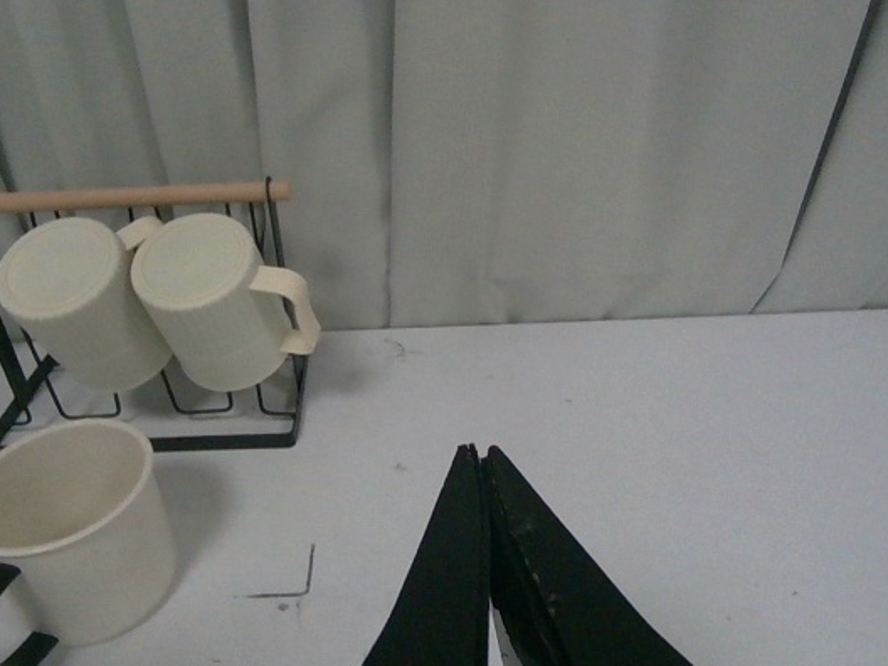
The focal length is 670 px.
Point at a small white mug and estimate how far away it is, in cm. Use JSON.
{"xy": [63, 283], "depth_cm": 38.6}
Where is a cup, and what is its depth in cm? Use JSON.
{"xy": [66, 510], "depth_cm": 39.6}
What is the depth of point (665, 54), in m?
0.46
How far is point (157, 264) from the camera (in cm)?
39.4
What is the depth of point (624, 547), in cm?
40.6
